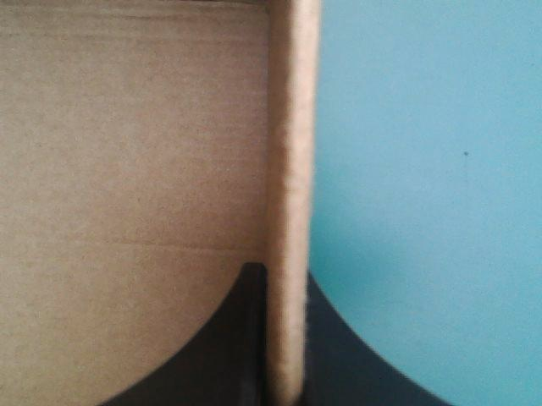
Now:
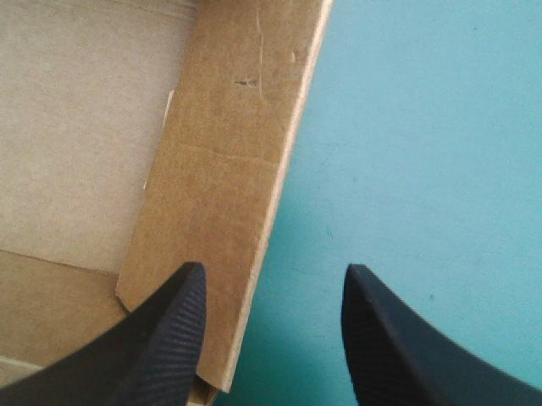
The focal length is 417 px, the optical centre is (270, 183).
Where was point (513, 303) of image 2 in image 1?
out of view
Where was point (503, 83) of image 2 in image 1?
[498, 245]
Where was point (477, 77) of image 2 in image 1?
[456, 233]
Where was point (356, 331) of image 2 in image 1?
on the gripper
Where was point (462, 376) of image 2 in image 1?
on the gripper
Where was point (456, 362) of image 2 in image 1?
on the gripper
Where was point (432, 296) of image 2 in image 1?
out of view
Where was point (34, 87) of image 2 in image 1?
out of view
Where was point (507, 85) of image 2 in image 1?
[504, 250]
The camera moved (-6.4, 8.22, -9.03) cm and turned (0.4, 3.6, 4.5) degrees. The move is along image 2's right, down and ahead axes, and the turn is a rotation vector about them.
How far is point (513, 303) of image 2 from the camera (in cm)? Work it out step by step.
Same point in image 1: out of view, so can't triangulate
Estimated depth ≈ 26.6 cm
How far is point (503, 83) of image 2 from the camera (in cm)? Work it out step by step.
Same point in image 1: (498, 245)
Lens distortion: small
Corrected for the turn = (498, 245) rotated by (-0.4, -3.6, -4.5) degrees = (469, 229)
Parallax in y = 229 - 83 = 146 px
Pixels from centre = 229 - 183 = 46 px
Depth = (focal length * move down - pixels from centre * move ahead) / parallax = (417 * 8.22 - 46 * (-9.03)) / 146 = (3427.74 - (-415.38)) / 146 = 3843.12 / 146 = 26.3 cm
